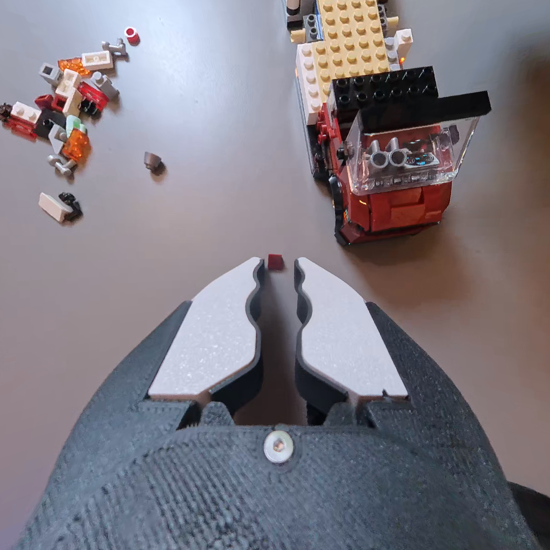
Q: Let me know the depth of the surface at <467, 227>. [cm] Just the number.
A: 14.8
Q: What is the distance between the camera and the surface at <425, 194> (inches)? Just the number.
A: 4.4
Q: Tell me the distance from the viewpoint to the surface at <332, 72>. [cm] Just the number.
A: 13.7
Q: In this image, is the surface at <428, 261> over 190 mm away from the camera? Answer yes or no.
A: No
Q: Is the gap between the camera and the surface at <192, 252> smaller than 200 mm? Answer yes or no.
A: Yes
